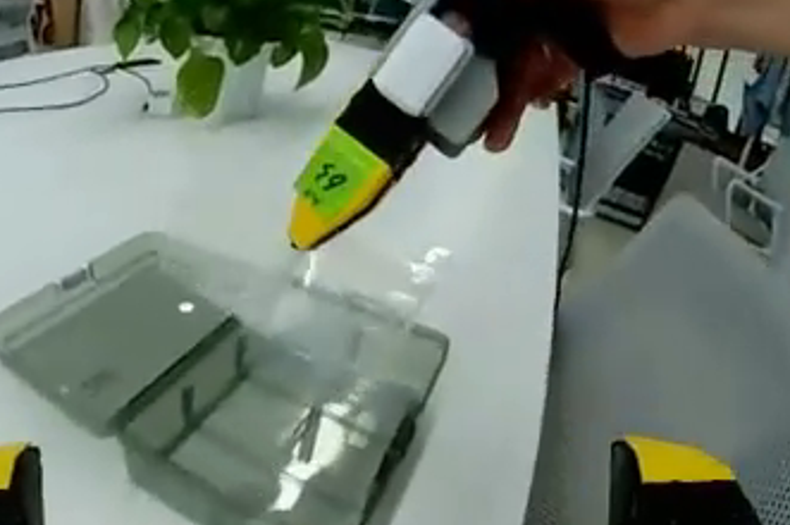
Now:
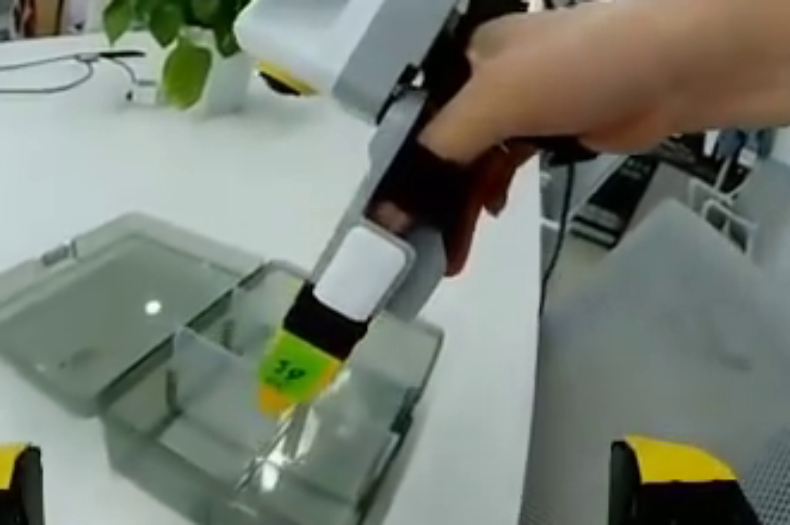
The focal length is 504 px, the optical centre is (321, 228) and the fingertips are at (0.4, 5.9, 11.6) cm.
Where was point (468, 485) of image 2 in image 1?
[474, 490]
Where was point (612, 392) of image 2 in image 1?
[619, 394]
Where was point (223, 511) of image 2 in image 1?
[233, 523]
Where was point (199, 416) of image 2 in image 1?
[213, 430]
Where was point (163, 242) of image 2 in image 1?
[178, 260]
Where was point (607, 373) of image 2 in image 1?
[616, 374]
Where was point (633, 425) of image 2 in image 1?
[636, 426]
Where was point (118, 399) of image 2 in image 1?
[135, 418]
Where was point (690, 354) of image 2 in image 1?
[699, 355]
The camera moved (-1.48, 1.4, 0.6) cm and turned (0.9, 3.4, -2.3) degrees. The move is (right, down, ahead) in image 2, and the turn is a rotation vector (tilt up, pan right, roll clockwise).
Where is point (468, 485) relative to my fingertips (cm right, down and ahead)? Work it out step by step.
Match in image 1: (474, 490)
Lens distortion: significant, but it mostly cancels in the depth
Corrected for the turn = (474, 490) rotated by (-0.9, -3.4, 2.3) degrees = (432, 501)
Shift in x = 432 − 468 = -36 px
Pixels from centre = 432 − 321 = 111 px
Depth = (focal length × move right − pixels from centre × move ahead) ÷ shift = (504 × (-1.48) − 111 × 0.6) ÷ (-36) = (-745.92 − 66.6) ÷ (-36) = -812.52 ÷ (-36) = 22.6 cm
Right of the camera ≈ 7.6 cm
Down from the camera ≈ 13.2 cm
From the fingertips = (right, down, depth) − fingertips = (7.6, 13.2, 22.6) − (0.4, 5.9, 11.6) = (7.2, 7.3, 11.0) cm
Between the fingers? no
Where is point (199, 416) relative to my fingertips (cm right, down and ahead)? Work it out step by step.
Match in image 1: (213, 430)
Lens distortion: significant, but it mostly cancels in the depth
Corrected for the turn = (213, 430) rotated by (-0.9, -3.4, 2.3) degrees = (172, 437)
Shift in x = 172 − 199 = -27 px
Pixels from centre = 172 − 321 = -149 px
Depth = (focal length × move right − pixels from centre × move ahead) ÷ shift = (504 × (-1.48) − (-149) × 0.6) ÷ (-27) = (-745.92 − (-89.4)) ÷ (-27) = -656.52 ÷ (-27) = 24.3 cm
Right of the camera ≈ -6.3 cm
Down from the camera ≈ 9.7 cm
From the fingertips = (right, down, depth) − fingertips = (-6.3, 9.7, 24.3) − (0.4, 5.9, 11.6) = (-6.7, 3.8, 12.7) cm
Between the fingers? no
